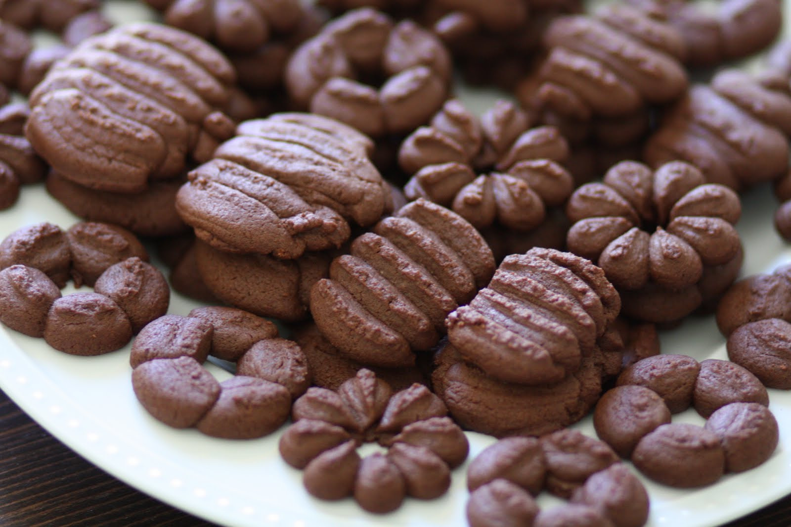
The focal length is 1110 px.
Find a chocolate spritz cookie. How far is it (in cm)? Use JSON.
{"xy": [284, 187], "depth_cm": 25.5}
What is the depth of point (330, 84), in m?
0.29
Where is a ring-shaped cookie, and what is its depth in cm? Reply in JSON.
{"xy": [378, 424], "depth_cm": 23.2}
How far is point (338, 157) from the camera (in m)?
0.26
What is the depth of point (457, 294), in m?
0.25
